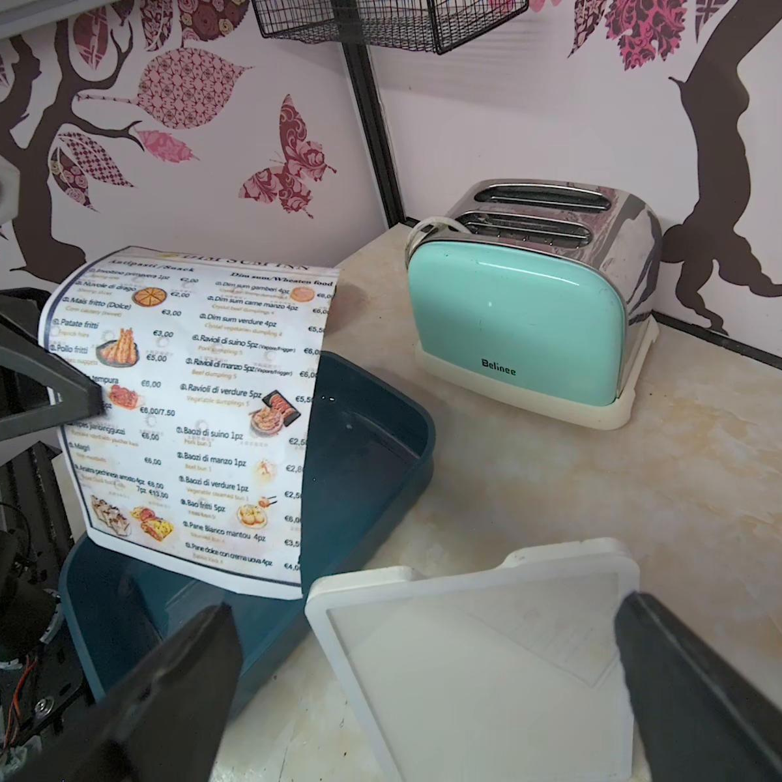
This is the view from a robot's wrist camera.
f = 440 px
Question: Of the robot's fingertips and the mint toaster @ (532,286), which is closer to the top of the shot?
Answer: The mint toaster @ (532,286).

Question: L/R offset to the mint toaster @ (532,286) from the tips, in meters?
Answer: 0.096 m to the right.

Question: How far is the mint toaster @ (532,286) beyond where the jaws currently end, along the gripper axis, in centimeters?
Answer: 34.8 cm.

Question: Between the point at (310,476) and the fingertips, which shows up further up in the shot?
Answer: The point at (310,476).

